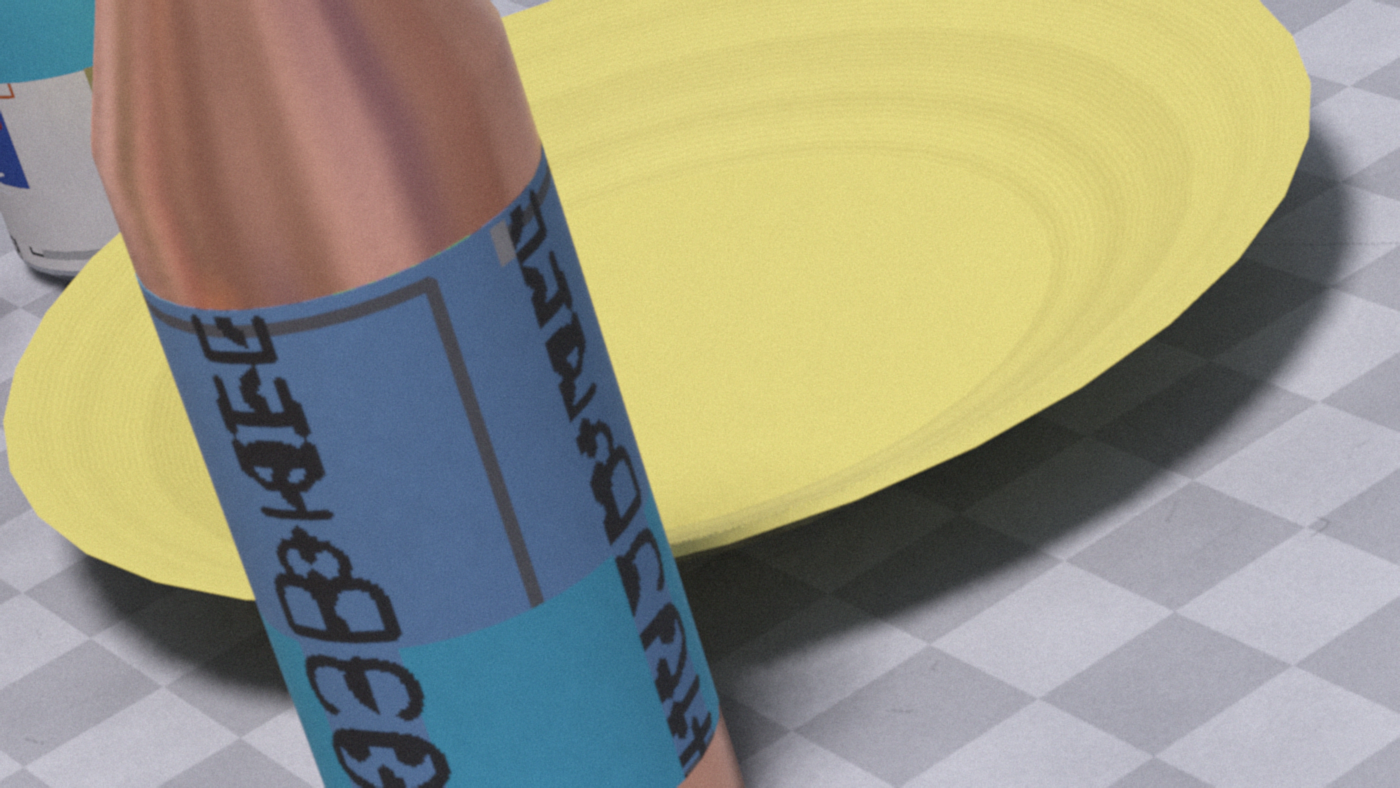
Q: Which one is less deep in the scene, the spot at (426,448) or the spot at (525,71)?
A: The spot at (426,448)
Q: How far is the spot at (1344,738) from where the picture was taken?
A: 53.2cm
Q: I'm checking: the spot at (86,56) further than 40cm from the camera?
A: Yep
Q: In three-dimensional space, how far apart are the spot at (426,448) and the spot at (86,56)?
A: 24.0cm
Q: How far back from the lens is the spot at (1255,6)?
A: 66.6cm
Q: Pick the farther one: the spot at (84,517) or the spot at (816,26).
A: The spot at (816,26)
